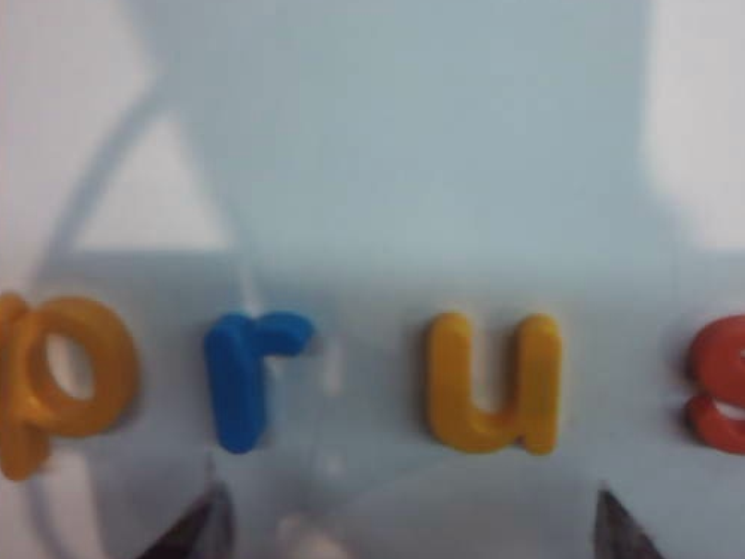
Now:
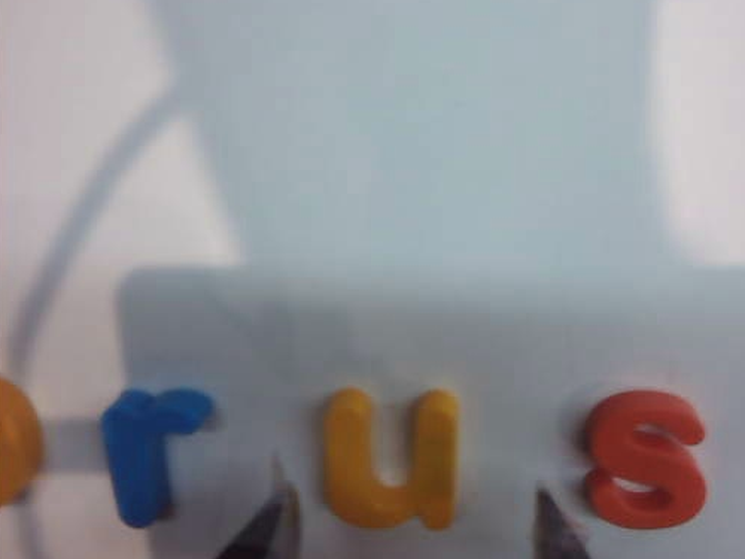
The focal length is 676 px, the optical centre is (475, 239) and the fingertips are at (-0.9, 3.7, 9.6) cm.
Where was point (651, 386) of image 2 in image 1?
out of view
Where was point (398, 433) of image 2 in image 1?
[499, 358]
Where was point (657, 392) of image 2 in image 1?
out of view
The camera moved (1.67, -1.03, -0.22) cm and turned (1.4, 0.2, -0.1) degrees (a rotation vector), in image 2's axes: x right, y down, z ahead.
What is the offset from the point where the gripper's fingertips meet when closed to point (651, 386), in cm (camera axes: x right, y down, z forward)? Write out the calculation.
Same point in image 1: out of view, so can't triangulate
Depth ≈ 11.4 cm
Right of the camera = (x - centre x) × depth / focal length = (651 - 475) × 11.4 / 676 = 3.0 cm
Down from the camera = (y - centre y) × depth / focal length = (386 - 239) × 11.4 / 676 = 2.5 cm
Offset = (right, down, depth) - fingertips = (3.0, 2.5, 11.4) - (-0.9, 3.7, 9.6) = (3.9, -1.2, 1.8) cm
If I closed now, would that point be between the fingertips? no
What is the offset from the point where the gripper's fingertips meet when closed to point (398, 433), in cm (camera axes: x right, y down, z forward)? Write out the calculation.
Same point in image 1: (499, 358)
Lens distortion: small
Corrected for the turn = (499, 358) rotated by (-1.4, -0.2, 0.1) degrees = (497, 375)
Shift in x = 497 - 398 = 99 px
Pixels from centre = 497 - 475 = 22 px
Depth = (focal length × move right - pixels from centre × move ahead) / shift = (676 × 1.67 - 22 × (-0.22)) / 99 = (1128.92 - (-4.84)) / 99 = 1133.76 / 99 = 11.5 cm
Right of the camera = (x - centre x) × depth / focal length = (398 - 475) × 11.5 / 676 = -1.3 cm
Down from the camera = (y - centre y) × depth / focal length = (433 - 239) × 11.5 / 676 = 3.3 cm
Offset = (right, down, depth) - fingertips = (-1.3, 3.3, 11.5) - (-0.9, 3.7, 9.6) = (-0.4, -0.4, 1.9) cm
If I closed now, would that point be between the fingertips? no
